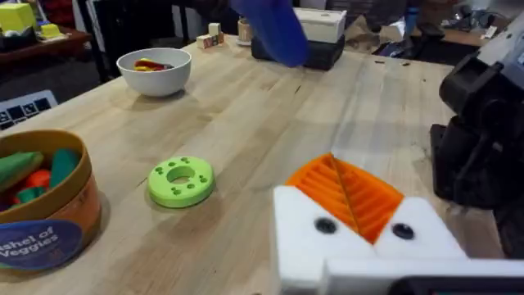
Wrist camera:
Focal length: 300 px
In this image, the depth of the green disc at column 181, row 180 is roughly 0.421 m.
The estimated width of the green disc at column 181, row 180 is 0.086 m.
